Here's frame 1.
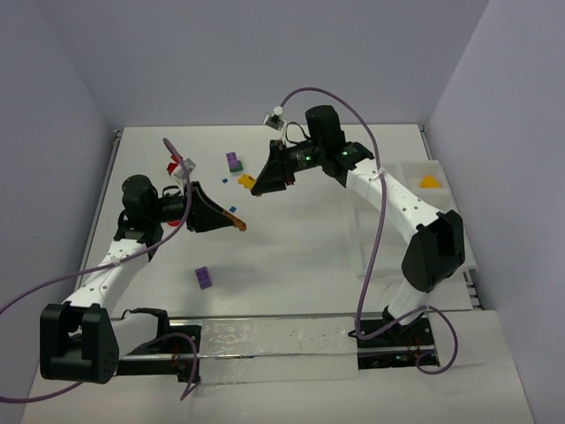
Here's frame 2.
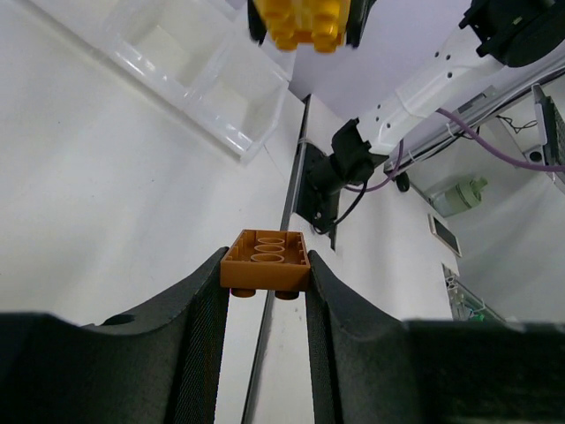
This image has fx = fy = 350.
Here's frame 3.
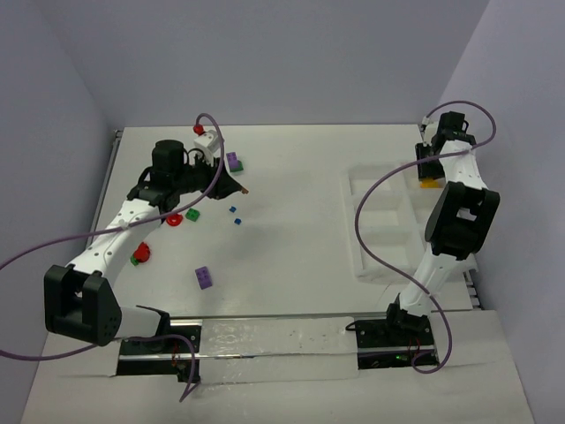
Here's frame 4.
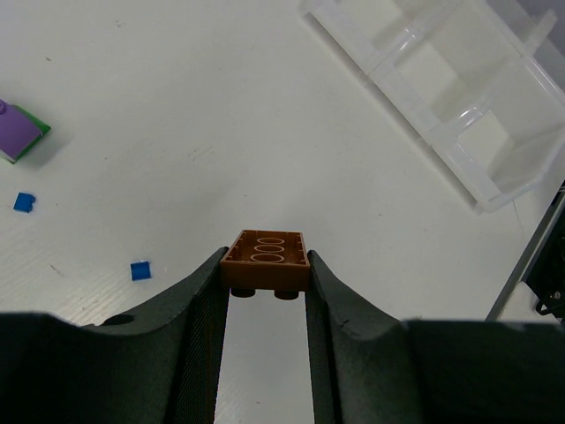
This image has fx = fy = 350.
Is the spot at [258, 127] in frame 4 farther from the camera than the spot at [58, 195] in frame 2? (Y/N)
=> Y.
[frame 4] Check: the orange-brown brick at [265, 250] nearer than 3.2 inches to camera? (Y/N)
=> N.
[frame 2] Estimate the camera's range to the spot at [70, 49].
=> 16.7 inches.
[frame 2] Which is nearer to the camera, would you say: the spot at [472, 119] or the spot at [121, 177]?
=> The spot at [121, 177].
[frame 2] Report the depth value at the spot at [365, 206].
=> 30.2 inches.
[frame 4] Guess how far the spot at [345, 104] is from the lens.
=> 17.6 inches.
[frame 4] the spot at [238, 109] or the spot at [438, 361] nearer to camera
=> The spot at [438, 361].
